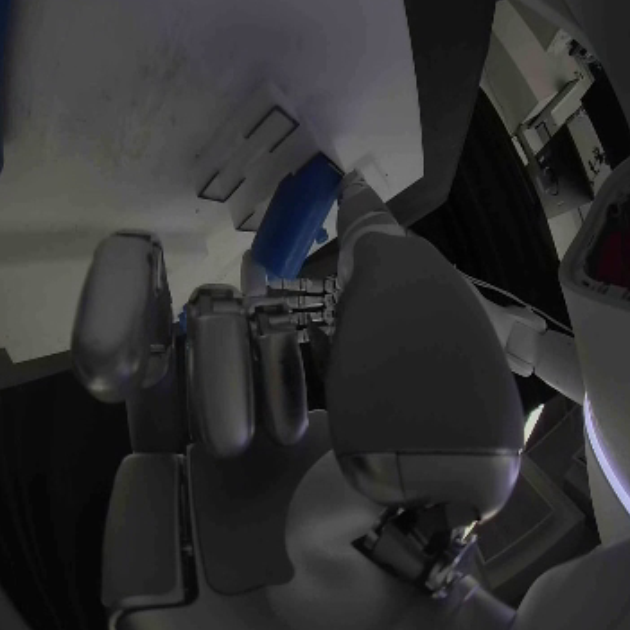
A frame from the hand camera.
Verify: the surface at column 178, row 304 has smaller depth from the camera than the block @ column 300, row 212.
Nope.
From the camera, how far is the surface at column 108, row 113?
5.4cm.
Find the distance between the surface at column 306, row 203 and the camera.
12.1cm.
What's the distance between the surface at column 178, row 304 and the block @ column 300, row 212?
20.5cm.
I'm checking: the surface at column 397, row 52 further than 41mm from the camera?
Yep.
